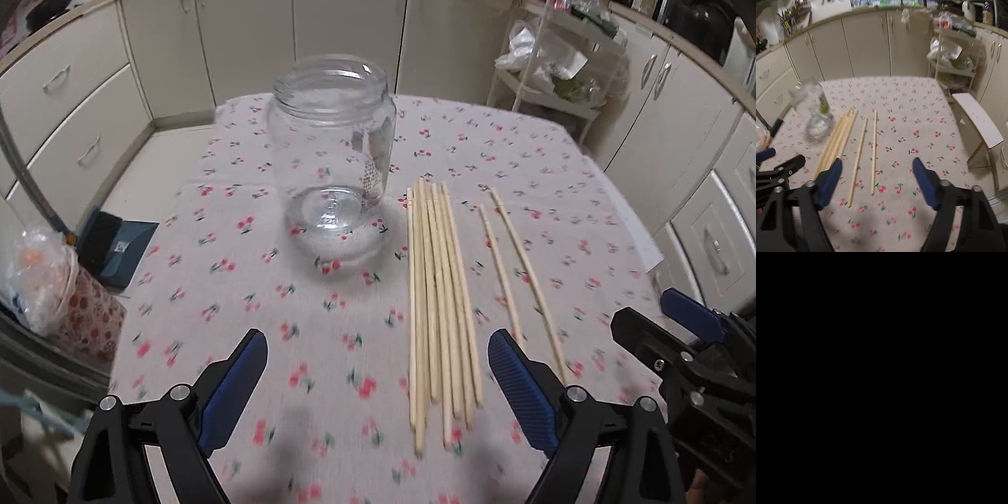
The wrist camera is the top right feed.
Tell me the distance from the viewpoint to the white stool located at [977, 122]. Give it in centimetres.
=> 45.7 centimetres
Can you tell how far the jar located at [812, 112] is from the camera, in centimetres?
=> 23.0 centimetres
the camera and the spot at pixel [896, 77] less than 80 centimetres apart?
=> Yes
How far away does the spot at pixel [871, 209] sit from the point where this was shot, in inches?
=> 6.0 inches
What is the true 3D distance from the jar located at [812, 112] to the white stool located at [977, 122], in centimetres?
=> 67.1 centimetres
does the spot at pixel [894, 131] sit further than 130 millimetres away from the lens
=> Yes
